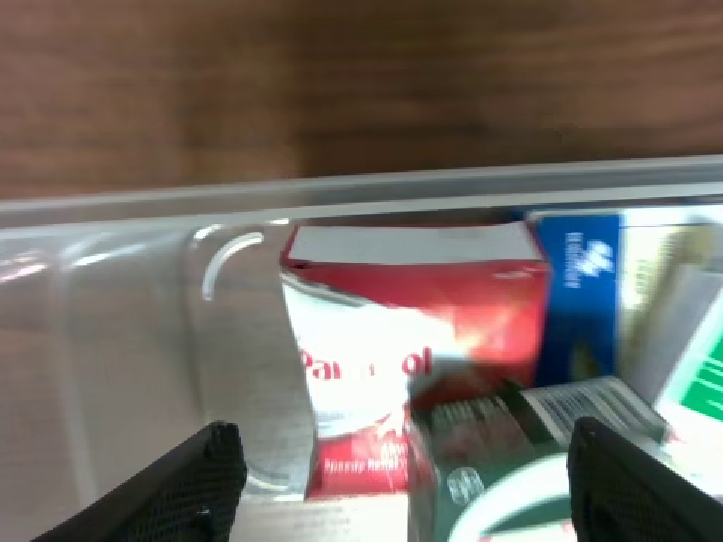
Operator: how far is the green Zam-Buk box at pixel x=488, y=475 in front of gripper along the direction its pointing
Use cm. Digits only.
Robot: 1.0
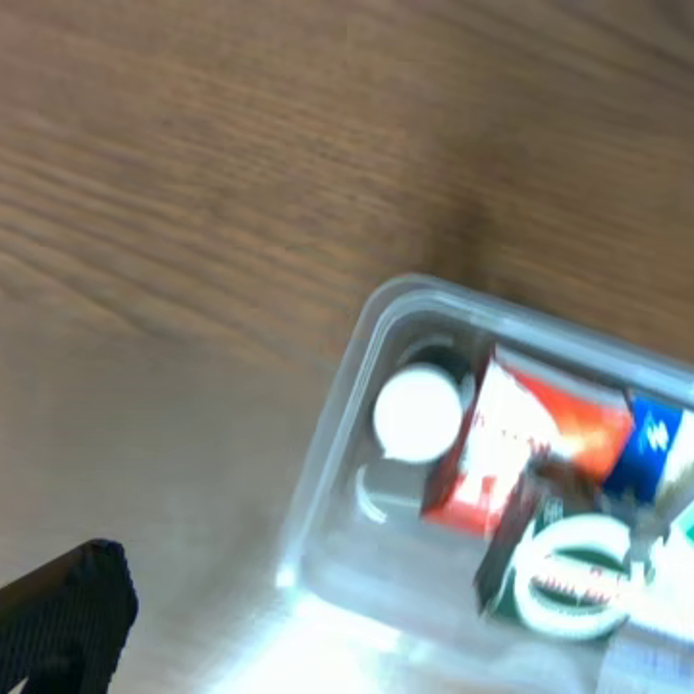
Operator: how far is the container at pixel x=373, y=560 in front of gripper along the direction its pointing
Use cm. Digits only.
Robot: 17.4
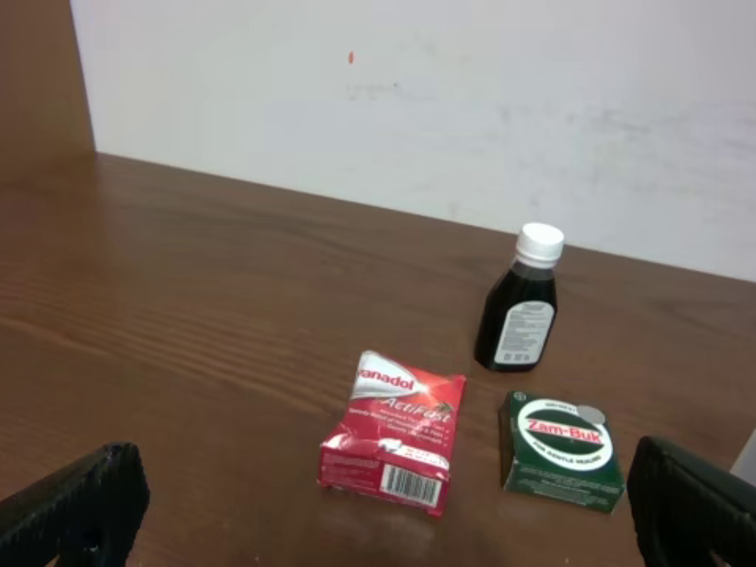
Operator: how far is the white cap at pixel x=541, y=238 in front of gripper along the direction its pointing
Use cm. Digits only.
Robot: 24.4
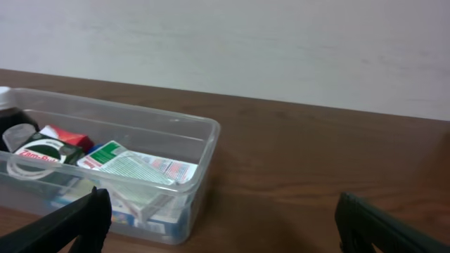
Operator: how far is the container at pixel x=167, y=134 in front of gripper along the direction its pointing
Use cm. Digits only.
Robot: 20.7
